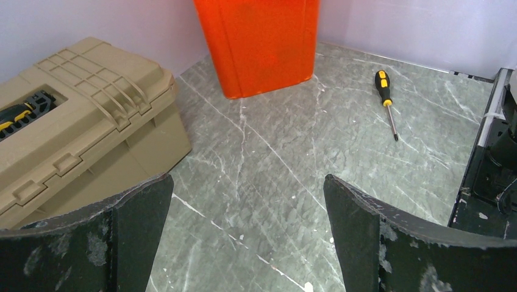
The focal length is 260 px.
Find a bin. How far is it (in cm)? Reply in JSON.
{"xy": [259, 31], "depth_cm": 52.6}
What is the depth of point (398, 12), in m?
0.65
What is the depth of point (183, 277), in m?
0.40
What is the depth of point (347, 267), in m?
0.11
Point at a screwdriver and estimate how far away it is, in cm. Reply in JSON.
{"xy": [381, 75], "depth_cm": 59.7}
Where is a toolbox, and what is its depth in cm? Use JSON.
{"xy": [106, 139], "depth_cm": 36.0}
